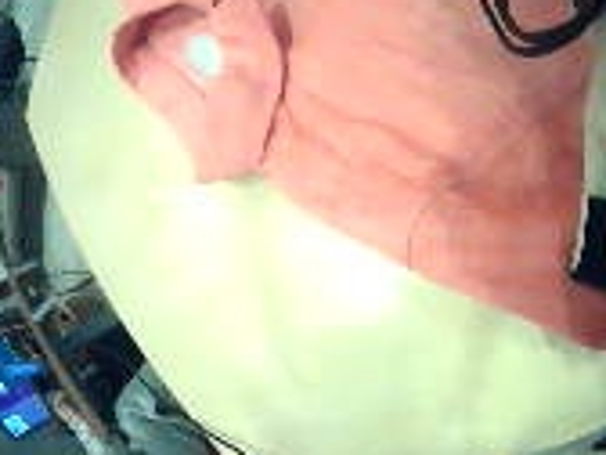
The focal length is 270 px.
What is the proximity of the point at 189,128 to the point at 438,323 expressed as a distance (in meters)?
0.207

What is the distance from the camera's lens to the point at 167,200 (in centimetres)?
22.3

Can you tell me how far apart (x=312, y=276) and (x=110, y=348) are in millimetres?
1679

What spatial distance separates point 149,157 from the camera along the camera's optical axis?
0.221 m

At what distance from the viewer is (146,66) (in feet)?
0.591

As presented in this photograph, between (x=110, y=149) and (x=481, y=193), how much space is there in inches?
12.58

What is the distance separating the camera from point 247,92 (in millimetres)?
154

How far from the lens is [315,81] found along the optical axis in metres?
0.133

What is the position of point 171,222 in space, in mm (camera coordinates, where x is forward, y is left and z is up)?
(227, 117, 8)

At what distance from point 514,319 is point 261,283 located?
170 millimetres

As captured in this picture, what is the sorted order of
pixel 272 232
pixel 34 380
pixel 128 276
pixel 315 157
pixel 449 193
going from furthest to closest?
pixel 34 380
pixel 128 276
pixel 272 232
pixel 315 157
pixel 449 193

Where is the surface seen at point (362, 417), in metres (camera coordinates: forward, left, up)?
(0.186, -0.053, -0.153)

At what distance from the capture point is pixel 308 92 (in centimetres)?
13.9

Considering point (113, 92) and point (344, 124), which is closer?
point (344, 124)

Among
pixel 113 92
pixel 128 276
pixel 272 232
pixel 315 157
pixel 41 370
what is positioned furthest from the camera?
pixel 41 370

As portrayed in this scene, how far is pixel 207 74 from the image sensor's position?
174mm

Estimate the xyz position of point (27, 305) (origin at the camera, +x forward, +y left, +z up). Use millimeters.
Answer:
(679, 1048, -238)

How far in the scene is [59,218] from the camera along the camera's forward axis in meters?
2.165

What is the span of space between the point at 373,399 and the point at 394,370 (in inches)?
1.42

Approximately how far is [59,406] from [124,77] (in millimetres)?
1240

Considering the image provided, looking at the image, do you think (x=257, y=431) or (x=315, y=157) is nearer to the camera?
(x=315, y=157)

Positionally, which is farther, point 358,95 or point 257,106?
point 257,106

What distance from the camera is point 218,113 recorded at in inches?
6.59
